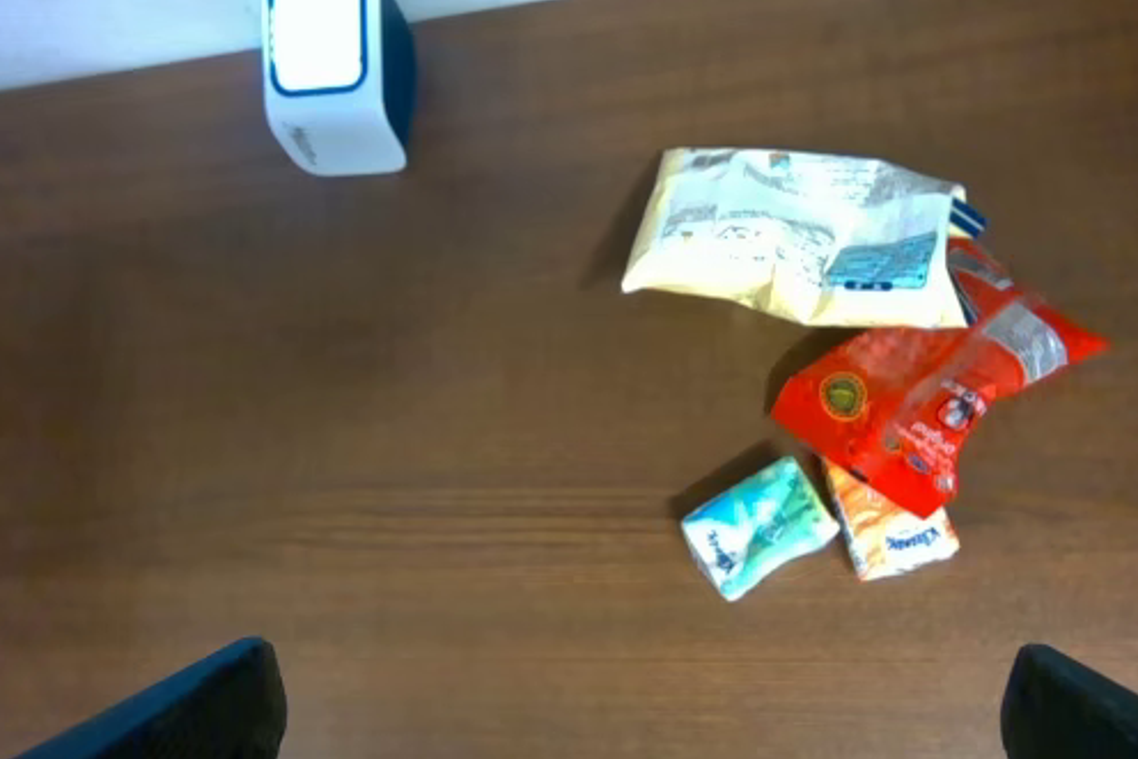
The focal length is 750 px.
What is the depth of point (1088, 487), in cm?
41.5
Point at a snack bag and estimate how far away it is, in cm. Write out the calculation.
Position in the image: (762, 523)
Opposite edges: (701, 563), (814, 494)
Apparent size = √((814 - 701)² + (563 - 494)²) = 132 px
True size ≈ 7.4 cm
Depth = focal length · true size / apparent size = 750 · 7.4 / 132 = 42.0 cm
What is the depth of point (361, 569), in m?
0.47
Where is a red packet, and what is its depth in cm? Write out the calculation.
Position in the image: (884, 407)
Opposite edges: (844, 466), (1022, 290)
Apparent size = √((1022 - 844)² + (466 - 290)²) = 250 px
True size ≈ 14.0 cm
Depth = focal length · true size / apparent size = 750 · 14.0 / 250 = 42.0 cm
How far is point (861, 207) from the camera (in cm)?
44.1
